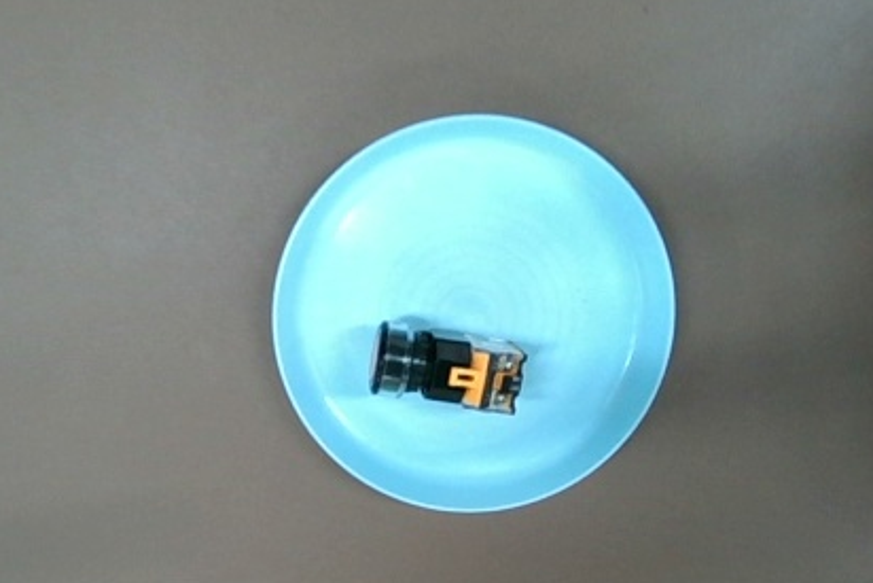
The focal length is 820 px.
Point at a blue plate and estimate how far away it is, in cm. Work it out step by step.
Pixel: (490, 225)
Opposite edges: (274, 312), (672, 312)
Apparent size = 672 - 274 = 398 px
True size ≈ 18.5 cm
Distance from the camera = focal length * true size / apparent size = 820 * 18.5 / 398 = 38.1 cm
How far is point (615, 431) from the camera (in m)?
0.391
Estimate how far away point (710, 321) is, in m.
0.392
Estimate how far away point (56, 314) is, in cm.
41.7
